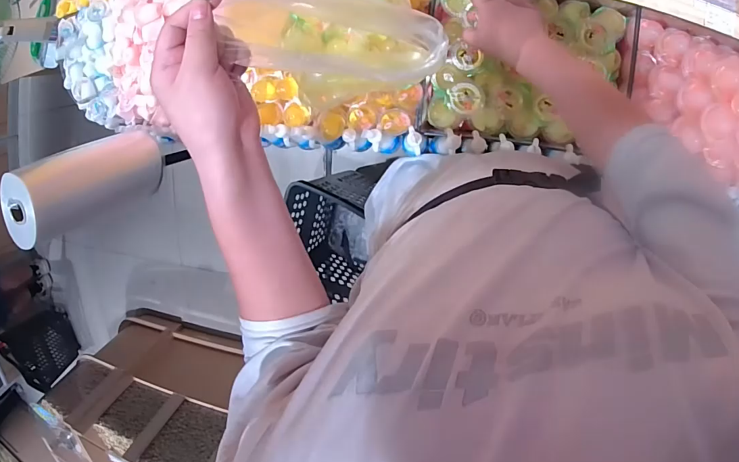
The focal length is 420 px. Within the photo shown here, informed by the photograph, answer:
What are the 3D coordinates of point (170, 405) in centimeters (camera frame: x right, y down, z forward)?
(-78.2, 62.0, 133.3)

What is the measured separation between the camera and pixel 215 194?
0.31m

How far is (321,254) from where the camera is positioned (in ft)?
4.70

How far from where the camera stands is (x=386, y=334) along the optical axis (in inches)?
10.26

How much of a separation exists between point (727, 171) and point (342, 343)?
0.59 metres

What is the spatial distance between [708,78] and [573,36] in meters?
0.21

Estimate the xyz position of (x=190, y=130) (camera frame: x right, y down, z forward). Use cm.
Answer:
(-13.8, -7.4, 28.8)

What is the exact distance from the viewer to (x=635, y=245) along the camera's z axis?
0.29 meters

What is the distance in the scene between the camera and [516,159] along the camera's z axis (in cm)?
42.8

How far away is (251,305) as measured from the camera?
383 mm

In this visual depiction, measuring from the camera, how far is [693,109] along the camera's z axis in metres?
0.43

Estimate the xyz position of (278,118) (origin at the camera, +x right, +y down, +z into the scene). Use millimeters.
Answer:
(-142, -165, 600)

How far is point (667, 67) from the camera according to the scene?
1.522 feet

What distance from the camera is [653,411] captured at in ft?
0.51
